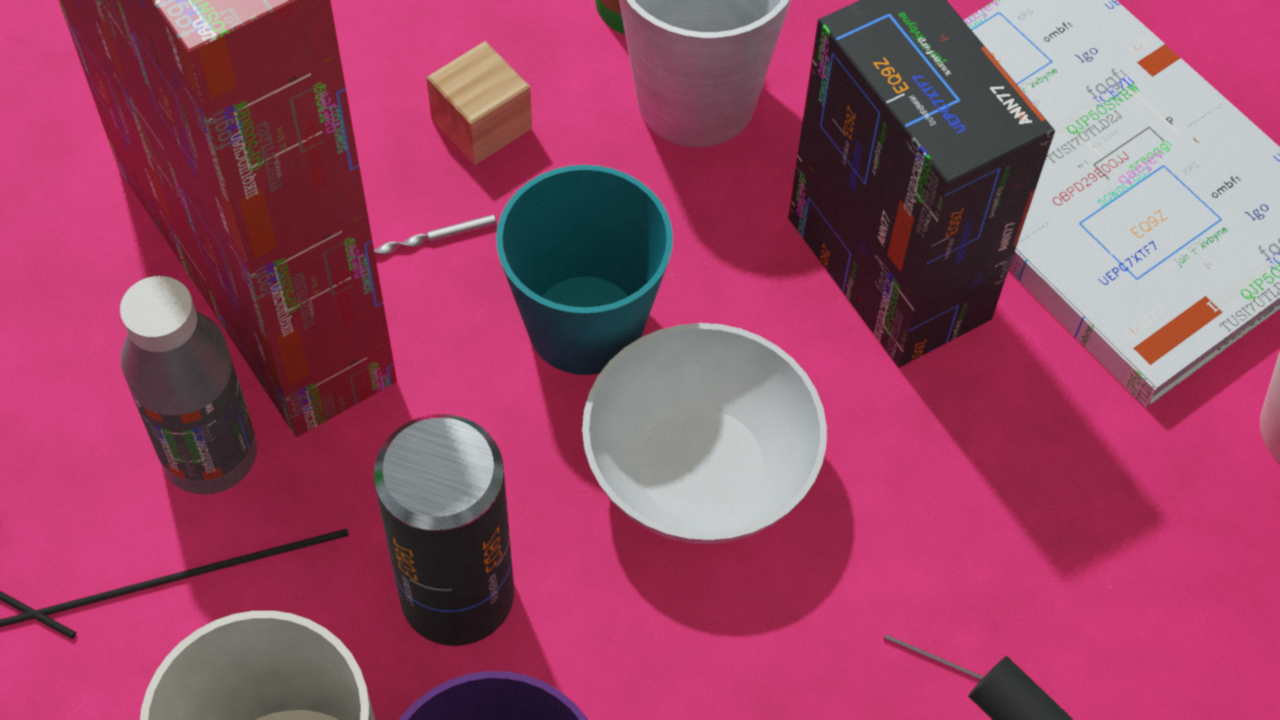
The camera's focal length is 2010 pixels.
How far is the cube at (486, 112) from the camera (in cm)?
104.6
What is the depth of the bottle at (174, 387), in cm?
86.1
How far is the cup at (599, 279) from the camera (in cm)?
95.8
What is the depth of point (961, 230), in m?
0.905
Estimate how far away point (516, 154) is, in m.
1.059
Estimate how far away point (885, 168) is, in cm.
90.8
